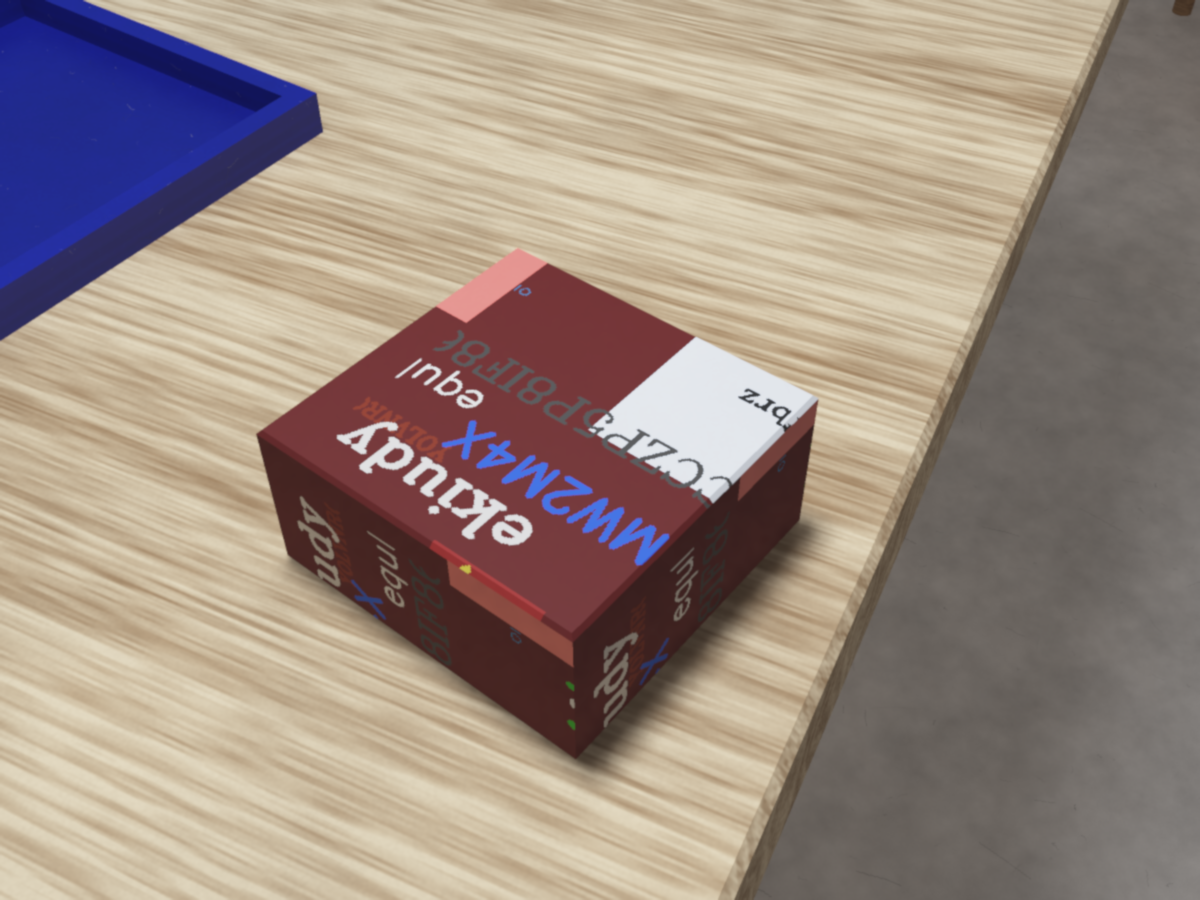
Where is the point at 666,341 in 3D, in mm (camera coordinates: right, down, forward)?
(12, -19, 236)

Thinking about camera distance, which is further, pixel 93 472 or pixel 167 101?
pixel 167 101

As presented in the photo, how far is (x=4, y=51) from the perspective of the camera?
0.370 meters

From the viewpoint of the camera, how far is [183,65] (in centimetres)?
35.4

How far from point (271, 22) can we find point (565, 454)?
23.1cm

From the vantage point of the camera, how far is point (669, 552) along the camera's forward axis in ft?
0.671

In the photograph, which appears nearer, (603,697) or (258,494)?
(603,697)

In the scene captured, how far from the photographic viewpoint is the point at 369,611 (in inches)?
9.18

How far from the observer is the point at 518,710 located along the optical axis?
21.6 cm

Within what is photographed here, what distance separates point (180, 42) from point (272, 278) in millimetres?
97

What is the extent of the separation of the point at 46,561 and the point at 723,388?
128mm

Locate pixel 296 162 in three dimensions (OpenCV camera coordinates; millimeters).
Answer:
(-77, -73, 336)

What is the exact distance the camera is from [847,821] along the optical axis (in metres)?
1.049

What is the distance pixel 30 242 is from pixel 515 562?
17.3cm

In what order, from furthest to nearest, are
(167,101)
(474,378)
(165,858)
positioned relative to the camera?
(167,101) → (474,378) → (165,858)

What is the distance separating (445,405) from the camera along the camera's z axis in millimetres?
225

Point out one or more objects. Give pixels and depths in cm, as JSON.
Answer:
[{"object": "box", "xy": [541, 489], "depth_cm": 21.1}]

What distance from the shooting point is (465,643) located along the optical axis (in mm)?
215
